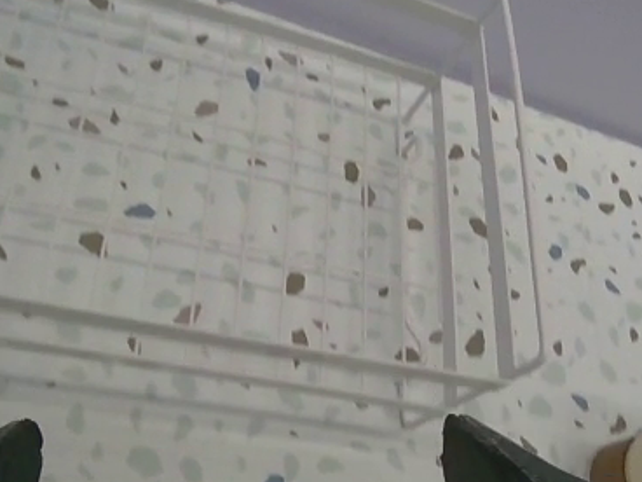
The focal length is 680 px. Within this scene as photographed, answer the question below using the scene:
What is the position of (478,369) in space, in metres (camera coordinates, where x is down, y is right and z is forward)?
(0.090, 0.110, 0.478)

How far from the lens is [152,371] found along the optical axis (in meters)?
0.39

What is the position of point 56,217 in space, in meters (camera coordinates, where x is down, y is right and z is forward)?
(-0.014, -0.162, 0.411)

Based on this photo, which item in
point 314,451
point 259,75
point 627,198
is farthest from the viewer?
point 627,198

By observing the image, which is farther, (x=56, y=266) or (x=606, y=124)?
(x=606, y=124)

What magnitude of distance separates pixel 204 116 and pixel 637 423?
1.288 ft

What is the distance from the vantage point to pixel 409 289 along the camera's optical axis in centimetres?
48.9

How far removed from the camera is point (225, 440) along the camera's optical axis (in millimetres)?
382

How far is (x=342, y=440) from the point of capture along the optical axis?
410 millimetres

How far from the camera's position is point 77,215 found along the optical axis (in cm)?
41.7

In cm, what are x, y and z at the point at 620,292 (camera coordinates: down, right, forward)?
(4.3, 24.6, 57.2)

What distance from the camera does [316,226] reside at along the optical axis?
0.48m

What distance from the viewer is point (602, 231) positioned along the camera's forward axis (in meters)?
0.60

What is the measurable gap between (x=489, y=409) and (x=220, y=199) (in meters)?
0.23

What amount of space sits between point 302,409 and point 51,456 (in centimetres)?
14.9

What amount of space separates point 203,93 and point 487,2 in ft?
0.79

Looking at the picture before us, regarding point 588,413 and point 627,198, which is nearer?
point 588,413

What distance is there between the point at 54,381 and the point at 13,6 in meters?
0.28

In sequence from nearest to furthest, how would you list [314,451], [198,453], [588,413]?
[198,453] < [314,451] < [588,413]

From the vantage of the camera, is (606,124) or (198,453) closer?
(198,453)

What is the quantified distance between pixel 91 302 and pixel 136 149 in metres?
0.12

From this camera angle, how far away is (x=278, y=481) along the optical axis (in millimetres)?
382

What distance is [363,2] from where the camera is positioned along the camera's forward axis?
0.58 meters
